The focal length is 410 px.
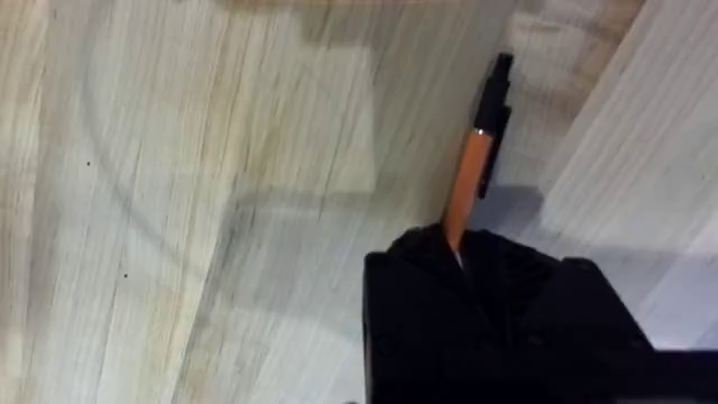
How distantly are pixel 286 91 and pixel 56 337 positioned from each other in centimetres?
20.4

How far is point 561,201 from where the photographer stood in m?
0.20

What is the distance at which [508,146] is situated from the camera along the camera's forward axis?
0.19 metres

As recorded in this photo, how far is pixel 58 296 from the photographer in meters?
0.23

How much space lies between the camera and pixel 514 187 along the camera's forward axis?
0.20m

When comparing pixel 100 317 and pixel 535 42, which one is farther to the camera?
pixel 100 317

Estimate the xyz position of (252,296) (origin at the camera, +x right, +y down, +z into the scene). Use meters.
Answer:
(-0.057, 0.050, 0.228)

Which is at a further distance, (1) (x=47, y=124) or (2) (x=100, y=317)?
(2) (x=100, y=317)

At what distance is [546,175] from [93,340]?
0.881 ft

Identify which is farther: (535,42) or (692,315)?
(692,315)

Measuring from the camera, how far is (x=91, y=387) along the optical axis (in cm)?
25.8

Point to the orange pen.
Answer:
(469, 178)

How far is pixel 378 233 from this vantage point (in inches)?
8.27

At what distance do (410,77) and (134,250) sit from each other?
166 mm

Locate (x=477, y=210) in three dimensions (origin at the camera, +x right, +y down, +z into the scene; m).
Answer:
(0.061, 0.002, 0.204)

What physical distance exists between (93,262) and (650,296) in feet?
0.99

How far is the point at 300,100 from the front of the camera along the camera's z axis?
183mm

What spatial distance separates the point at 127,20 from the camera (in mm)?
170
